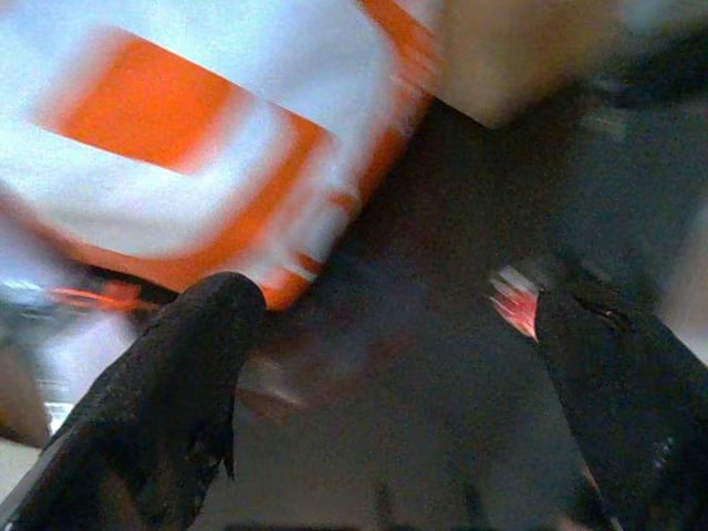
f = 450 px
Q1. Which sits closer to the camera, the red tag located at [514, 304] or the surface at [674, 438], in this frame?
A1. In the depth comparison of the red tag located at [514, 304] and the surface at [674, 438], the closer one is the surface at [674, 438].

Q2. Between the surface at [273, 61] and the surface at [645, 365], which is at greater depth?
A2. Of the surface at [273, 61] and the surface at [645, 365], the camera is farther from the surface at [273, 61].

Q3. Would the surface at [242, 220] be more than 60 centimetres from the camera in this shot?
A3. nope

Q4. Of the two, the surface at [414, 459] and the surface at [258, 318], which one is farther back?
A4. From the camera's viewpoint, the farther of the surface at [414, 459] and the surface at [258, 318] is the surface at [414, 459].

